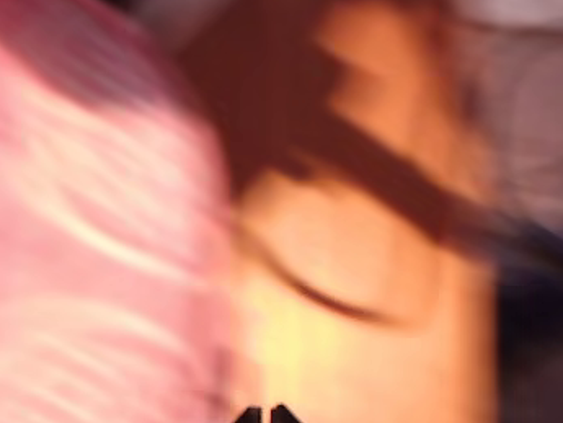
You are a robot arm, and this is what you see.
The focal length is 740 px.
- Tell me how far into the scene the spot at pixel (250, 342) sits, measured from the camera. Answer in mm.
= 198
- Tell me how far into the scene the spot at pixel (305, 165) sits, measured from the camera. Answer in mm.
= 216
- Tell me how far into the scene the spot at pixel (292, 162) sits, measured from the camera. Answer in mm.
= 216
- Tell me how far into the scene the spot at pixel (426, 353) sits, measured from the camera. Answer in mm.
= 203
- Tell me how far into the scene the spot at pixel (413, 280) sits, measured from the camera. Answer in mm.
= 209
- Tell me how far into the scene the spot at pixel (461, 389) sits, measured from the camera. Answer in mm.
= 202
